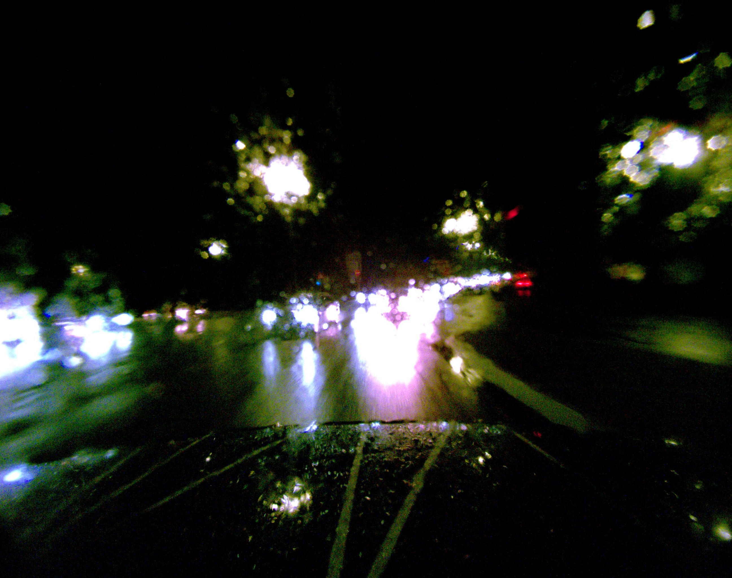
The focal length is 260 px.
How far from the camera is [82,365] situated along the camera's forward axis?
6658mm

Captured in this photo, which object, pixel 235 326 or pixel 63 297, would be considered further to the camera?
pixel 63 297

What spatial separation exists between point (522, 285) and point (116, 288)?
70228 millimetres

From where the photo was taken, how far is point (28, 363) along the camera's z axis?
734cm

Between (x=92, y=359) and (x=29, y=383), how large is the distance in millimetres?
2106

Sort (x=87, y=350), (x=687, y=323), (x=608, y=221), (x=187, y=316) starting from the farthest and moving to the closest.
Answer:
1. (x=608, y=221)
2. (x=187, y=316)
3. (x=87, y=350)
4. (x=687, y=323)

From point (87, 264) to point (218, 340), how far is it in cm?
6658

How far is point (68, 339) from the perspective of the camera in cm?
1365

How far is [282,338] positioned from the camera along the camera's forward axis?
894cm

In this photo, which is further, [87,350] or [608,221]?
[608,221]

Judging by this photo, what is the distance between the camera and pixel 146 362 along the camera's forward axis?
262 inches

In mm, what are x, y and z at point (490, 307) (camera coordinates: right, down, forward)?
(7848, 1007, 16407)

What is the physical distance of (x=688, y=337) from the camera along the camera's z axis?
6.65m

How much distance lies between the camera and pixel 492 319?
11301mm

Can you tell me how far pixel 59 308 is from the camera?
45514 mm

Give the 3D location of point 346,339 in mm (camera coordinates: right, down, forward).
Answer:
(-724, 1626, 8845)

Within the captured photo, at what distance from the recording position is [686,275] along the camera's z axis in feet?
90.4

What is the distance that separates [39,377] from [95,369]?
884 millimetres

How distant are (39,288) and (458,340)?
86.3 meters

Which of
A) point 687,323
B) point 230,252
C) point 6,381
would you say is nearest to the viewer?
point 6,381

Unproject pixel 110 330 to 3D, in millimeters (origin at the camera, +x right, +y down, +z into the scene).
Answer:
(-15676, 2359, 15703)

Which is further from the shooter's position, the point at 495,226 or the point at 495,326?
the point at 495,326

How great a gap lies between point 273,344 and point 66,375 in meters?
4.63
